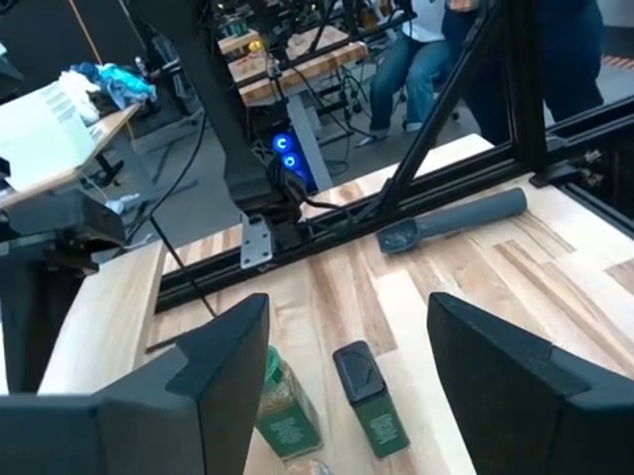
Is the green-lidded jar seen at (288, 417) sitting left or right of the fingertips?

Going by the photo, left.

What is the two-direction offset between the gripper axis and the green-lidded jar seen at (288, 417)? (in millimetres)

Shift 34 millimetres to the left and 204 millimetres down.

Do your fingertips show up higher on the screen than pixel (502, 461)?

Yes.

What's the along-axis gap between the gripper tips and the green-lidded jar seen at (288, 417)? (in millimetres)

Approximately 188 millimetres.

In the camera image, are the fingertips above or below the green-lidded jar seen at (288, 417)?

The fingertips appear above the green-lidded jar seen at (288, 417) in the camera image.

